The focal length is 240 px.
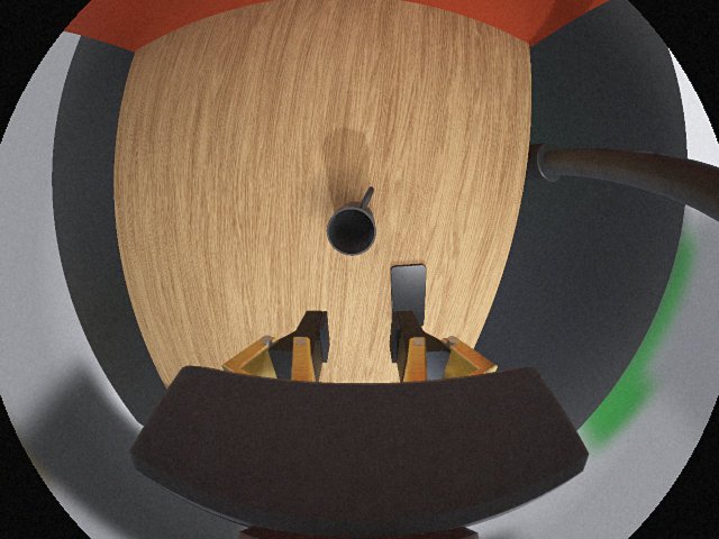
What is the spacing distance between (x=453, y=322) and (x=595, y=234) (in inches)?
70.17

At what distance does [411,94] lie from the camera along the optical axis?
357mm

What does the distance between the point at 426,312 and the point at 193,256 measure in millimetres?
578

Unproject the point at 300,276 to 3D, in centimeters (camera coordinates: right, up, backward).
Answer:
(-12.6, -1.6, -49.6)

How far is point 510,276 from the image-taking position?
1.316 meters

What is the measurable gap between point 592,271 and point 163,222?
2.564 meters

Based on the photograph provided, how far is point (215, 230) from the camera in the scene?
46.3 centimetres

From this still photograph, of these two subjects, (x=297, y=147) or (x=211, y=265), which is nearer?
(x=297, y=147)

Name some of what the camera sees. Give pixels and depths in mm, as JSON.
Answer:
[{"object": "phone", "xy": [409, 289], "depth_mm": 490}, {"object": "mug", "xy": [353, 227], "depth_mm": 452}]

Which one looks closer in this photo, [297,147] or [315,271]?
[297,147]

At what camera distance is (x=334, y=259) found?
480 mm

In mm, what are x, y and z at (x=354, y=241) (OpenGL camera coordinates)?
(-9, 50, -431)

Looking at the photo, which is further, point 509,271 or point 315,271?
point 509,271

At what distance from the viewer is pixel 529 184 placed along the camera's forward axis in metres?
1.103

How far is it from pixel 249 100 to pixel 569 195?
70.85 inches

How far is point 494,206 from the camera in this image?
0.427 m

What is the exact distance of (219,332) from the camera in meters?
0.565

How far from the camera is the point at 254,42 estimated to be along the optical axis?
1.004 feet
